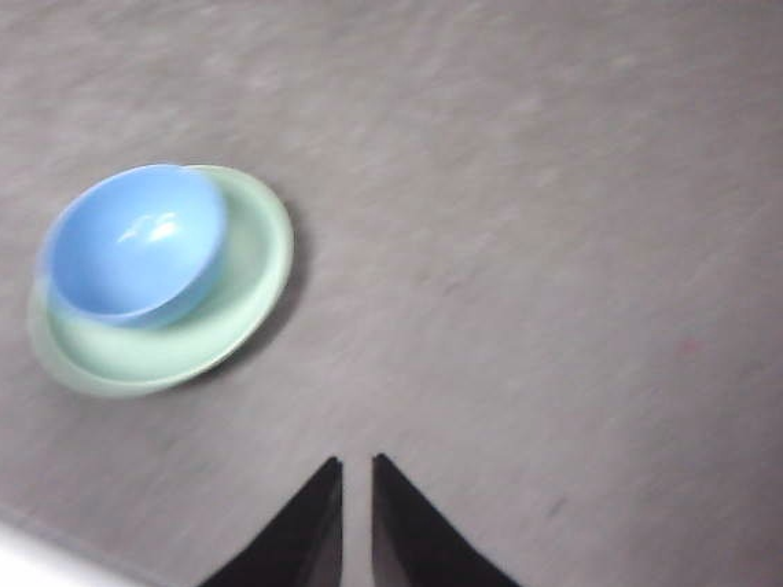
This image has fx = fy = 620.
(1) Determine whether the bowl at pixel column 131, row 257 is wider than 6 cm. Answer yes or no.
Solution: Yes
